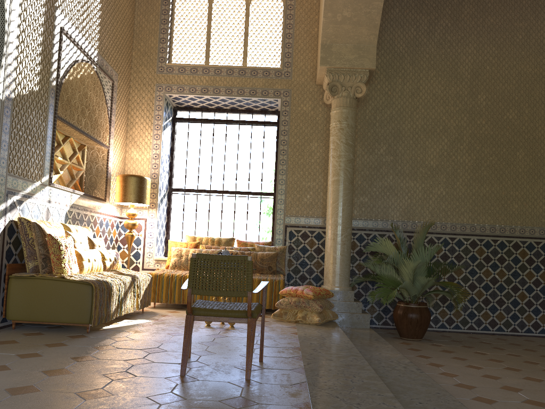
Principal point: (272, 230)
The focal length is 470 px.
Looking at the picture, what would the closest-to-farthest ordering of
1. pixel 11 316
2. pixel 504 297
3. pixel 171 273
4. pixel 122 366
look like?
pixel 122 366
pixel 11 316
pixel 171 273
pixel 504 297

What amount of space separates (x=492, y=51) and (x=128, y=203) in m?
9.33

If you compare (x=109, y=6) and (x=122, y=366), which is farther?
(x=109, y=6)

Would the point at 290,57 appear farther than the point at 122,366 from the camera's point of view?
Yes

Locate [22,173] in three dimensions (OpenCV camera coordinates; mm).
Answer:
(-3682, -847, 6945)

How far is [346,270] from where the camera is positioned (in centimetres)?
1021

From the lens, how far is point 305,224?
11143 millimetres

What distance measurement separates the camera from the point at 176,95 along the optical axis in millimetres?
11413

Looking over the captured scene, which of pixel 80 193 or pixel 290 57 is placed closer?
pixel 80 193

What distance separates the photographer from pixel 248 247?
10.7 m

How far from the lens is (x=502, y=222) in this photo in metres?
11.0

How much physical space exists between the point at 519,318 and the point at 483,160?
3.78 metres

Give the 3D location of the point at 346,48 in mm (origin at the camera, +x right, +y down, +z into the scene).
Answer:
(1597, -3944, 10211)

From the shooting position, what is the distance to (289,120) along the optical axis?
11275 millimetres

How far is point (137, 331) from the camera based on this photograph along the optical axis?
274 inches

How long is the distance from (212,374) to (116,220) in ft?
23.3

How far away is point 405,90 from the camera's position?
1125 cm

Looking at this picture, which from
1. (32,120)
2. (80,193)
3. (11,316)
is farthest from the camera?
(80,193)

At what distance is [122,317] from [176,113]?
6182 mm

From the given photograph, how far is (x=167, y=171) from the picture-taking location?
39.3 feet

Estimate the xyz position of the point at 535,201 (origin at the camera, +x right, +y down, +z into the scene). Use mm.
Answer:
(6174, -686, 11054)

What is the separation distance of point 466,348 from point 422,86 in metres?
6.11

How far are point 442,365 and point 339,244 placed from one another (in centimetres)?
353
